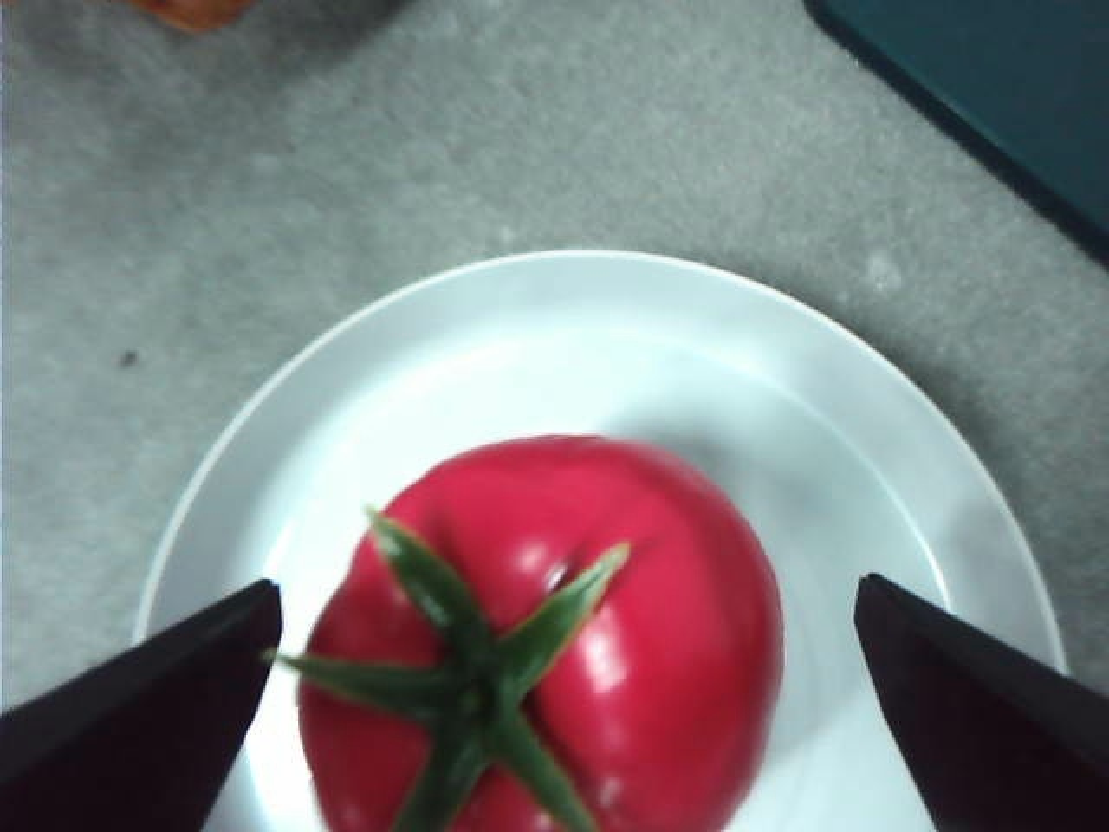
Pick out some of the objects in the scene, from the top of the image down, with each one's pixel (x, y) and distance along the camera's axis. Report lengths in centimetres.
- dark green board: [1023, 85]; 17.7 cm
- white plate: [841, 467]; 16.6 cm
- red tomato: [657, 713]; 10.4 cm

